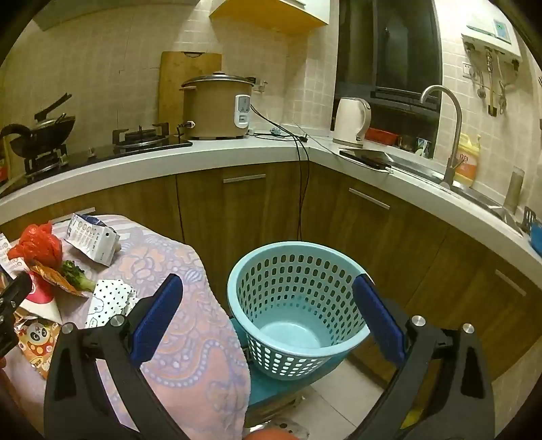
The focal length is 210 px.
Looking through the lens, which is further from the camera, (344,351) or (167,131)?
(167,131)

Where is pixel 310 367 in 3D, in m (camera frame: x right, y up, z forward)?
(0.071, -0.265, 0.306)

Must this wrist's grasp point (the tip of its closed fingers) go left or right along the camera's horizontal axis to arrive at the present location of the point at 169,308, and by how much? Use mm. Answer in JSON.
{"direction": "left", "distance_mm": 50}

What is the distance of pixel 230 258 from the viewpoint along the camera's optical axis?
0.710m

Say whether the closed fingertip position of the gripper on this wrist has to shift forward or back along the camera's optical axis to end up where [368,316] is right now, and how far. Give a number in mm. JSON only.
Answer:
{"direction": "back", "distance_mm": 44}

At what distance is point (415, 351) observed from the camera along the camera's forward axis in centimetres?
4.7

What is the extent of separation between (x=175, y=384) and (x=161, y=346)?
4.7cm

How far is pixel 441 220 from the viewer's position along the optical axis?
378 mm

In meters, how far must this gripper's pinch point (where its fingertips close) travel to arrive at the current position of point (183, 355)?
0.145

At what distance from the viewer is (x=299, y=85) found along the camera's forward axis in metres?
1.014

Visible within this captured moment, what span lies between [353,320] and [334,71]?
4.432ft

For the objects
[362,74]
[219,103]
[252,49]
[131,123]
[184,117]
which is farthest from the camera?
[362,74]

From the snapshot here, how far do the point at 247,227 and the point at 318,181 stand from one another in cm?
28.6

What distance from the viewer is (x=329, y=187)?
661 mm

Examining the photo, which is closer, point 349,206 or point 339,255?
point 339,255

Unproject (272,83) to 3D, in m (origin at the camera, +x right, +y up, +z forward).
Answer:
(0.012, 0.831, 1.062)

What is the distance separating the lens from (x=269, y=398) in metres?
0.357

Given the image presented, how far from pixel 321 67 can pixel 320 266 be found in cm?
116.1

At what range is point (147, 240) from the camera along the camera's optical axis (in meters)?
0.321

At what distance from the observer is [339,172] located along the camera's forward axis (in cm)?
61.3

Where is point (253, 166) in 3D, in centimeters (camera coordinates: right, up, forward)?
(-5.0, 16.1, 60.0)

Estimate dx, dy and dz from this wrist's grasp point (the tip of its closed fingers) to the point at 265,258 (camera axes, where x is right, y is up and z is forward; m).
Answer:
(-0.013, -0.042, 0.300)

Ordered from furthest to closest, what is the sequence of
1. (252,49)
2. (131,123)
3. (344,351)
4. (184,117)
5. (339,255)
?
1. (252,49)
2. (131,123)
3. (184,117)
4. (339,255)
5. (344,351)

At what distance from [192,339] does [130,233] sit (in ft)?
0.818

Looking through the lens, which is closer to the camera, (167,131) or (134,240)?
(134,240)

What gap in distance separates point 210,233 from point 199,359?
1.548 ft

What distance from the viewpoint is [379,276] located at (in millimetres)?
569
